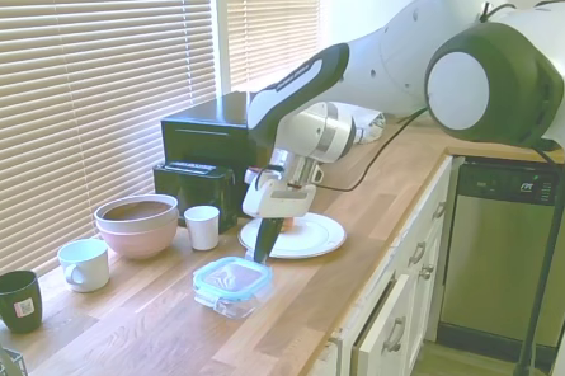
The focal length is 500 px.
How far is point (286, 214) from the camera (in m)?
0.96
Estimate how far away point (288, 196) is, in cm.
94.8
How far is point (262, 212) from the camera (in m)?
0.89
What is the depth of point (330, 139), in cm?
79.5
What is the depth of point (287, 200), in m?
0.94
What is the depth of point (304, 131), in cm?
78.4
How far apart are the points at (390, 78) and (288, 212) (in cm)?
41.4
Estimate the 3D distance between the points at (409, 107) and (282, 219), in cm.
39.3
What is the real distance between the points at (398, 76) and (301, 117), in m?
0.22
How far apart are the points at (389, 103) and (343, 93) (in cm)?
5.9
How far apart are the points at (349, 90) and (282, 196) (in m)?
0.32
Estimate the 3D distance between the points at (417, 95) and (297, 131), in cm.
22.7
